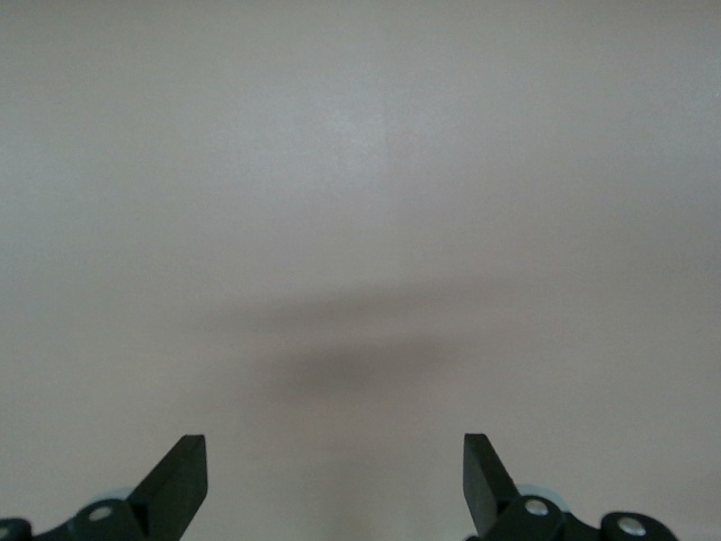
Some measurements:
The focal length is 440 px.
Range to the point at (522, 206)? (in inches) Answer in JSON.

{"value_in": 21.6}

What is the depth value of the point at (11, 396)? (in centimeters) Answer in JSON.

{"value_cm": 57.4}

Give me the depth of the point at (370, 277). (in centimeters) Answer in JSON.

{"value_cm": 55.9}

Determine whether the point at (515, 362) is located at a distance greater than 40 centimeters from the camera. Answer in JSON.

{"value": true}

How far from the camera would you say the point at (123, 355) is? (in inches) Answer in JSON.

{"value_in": 22.4}

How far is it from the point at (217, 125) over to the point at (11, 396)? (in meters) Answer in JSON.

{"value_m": 0.451}

